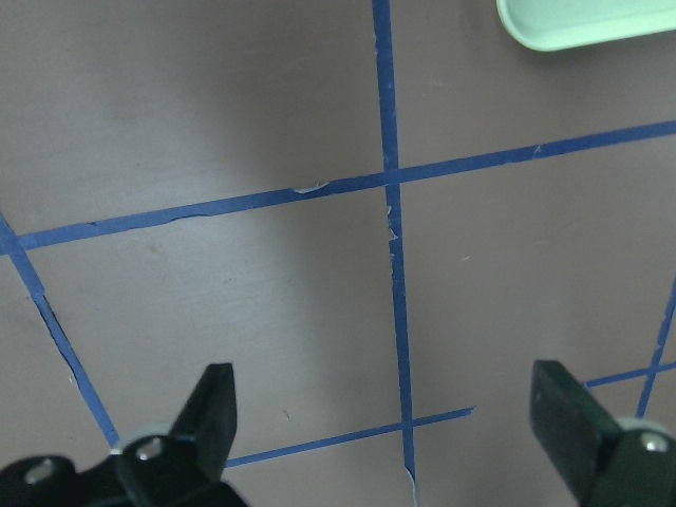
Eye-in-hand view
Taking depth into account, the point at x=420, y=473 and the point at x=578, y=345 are 0.194 metres apart.
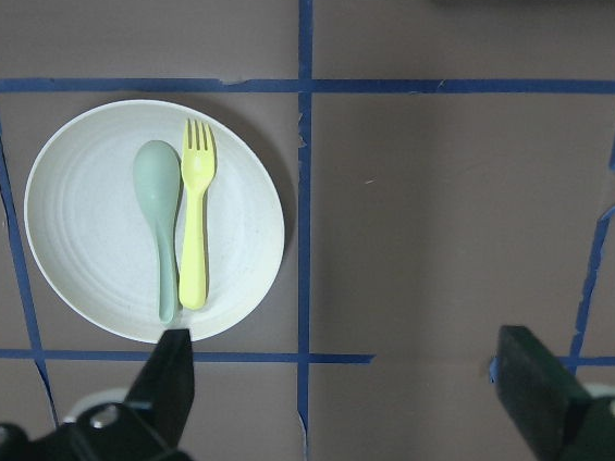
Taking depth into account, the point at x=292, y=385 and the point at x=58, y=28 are 0.348 metres apart.
